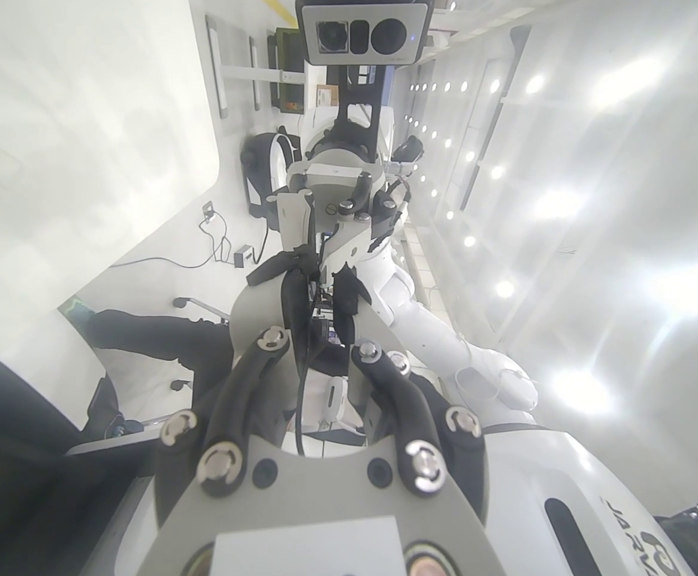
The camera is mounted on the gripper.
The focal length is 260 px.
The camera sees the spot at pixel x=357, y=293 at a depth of 4.9 inches.
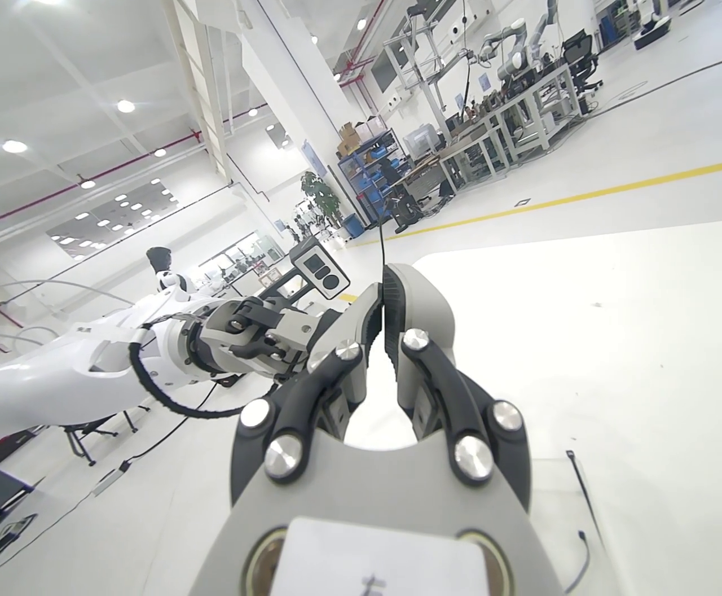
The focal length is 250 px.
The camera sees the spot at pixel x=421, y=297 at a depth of 4.2 inches.
